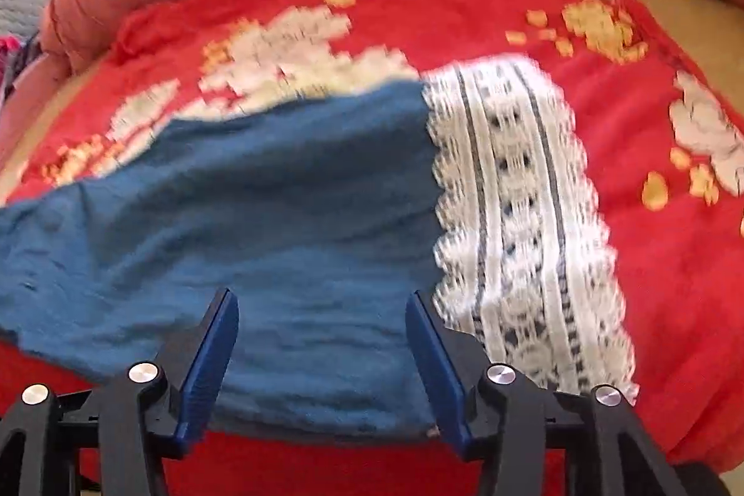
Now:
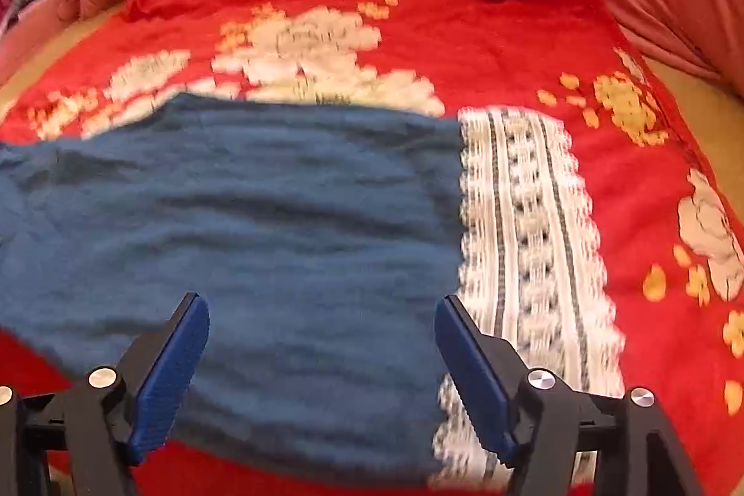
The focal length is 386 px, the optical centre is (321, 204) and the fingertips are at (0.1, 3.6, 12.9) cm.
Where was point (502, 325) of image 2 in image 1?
[485, 268]
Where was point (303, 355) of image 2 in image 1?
[303, 330]
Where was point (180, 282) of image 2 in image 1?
[190, 285]
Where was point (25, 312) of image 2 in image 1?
[58, 336]
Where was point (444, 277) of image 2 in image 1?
[425, 230]
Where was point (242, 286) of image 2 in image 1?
[244, 278]
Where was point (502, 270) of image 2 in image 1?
[482, 208]
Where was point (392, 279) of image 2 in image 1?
[378, 244]
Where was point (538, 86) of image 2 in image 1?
[506, 29]
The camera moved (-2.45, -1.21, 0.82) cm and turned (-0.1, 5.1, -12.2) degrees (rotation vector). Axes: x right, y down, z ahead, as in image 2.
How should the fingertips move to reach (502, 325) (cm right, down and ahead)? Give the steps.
Match in image 1: (485, 268)
Lens distortion: too large to triangulate
Depth ≈ 13.0 cm
Right of the camera ≈ 6.9 cm
Down from the camera ≈ 4.6 cm
From the fingertips = (right, down, depth) - fingertips = (6.9, 4.6, 13.0) - (0.1, 3.6, 12.9) = (6.8, 1.0, 0.1) cm
If I closed now, would that point be between the fingertips? no
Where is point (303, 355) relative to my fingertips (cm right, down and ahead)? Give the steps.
Match in image 1: (303, 330)
Lens distortion: small
With the camera's turn undone = (303, 330) rotated by (0.1, -5.1, 12.2) degrees = (242, 320)
Disparity in x = 242 - 303 = -61 px
Pixels from centre = 242 - 321 = -79 px
Depth = (focal length × move right - pixels from centre × move ahead) / disparity = (386 × (-2.45) - (-79) × 0.82) / (-61) = (-945.7 - (-64.78)) / (-61) = -880.92 / (-61) = 14.4 cm
Right of the camera ≈ -0.7 cm
Down from the camera ≈ 6.0 cm
From the fingertips = (right, down, depth) - fingertips = (-0.7, 6.0, 14.4) - (0.1, 3.6, 12.9) = (-0.8, 2.4, 1.5) cm
If I closed now, would that point be between the fingertips? no
